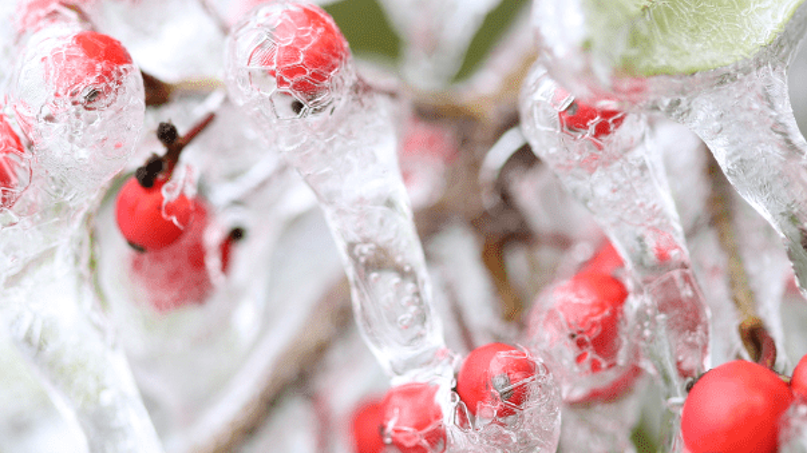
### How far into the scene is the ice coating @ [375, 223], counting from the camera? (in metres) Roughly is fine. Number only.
0.10

